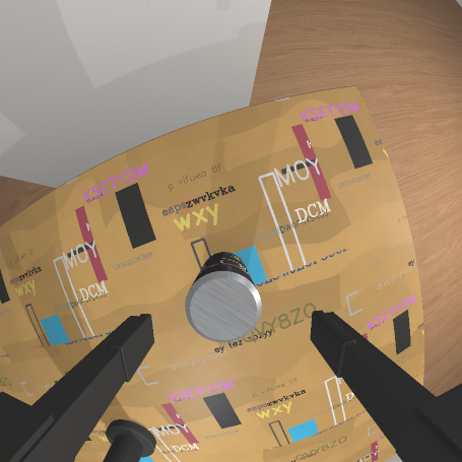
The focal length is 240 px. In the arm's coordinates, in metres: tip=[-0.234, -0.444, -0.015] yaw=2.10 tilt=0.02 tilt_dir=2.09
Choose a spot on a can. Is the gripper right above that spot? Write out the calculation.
Can: pixel (223, 300)
Spot straight below the gripper: (230, 307)
Gap right in the picture ≈ -0.004 m
Gap up in the picture ≈ 0.005 m
Picture right, in the arm's axes = (cos(yaw), sin(yaw)) = (cos(2.10), sin(2.10)) = (-0.505, 0.863)
Picture up, in the arm's axes = (-sin(yaw), cos(yaw)) = (-0.863, -0.505)
Move = gap right × picture right + gap up × picture up = -0.004 × (-0.505, 0.863) + 0.005 × (-0.863, -0.505) = (-0.002, -0.006) m
Target = tip + move = (-0.234, -0.444) + (-0.002, -0.006) = (-0.236, -0.450) m
Distance to move = √((-0.002)² + (-0.006)²) = 0.006 m
Lined up (within 0.02 m)? 0.006 < 0.02, so yes
